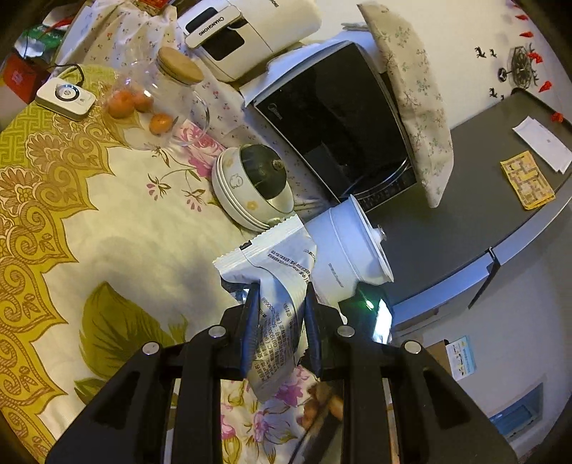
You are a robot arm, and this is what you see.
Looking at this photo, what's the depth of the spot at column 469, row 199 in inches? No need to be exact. 22 in
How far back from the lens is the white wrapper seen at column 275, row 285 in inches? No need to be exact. 5 in
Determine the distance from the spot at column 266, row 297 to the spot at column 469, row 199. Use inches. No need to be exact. 32 in
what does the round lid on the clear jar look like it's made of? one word wood
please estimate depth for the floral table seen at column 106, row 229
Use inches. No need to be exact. 7 in
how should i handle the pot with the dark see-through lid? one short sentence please keep it level and hold the lid so it doesn't slide off.
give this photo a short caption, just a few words gripper holding a wrapper in a kitchen
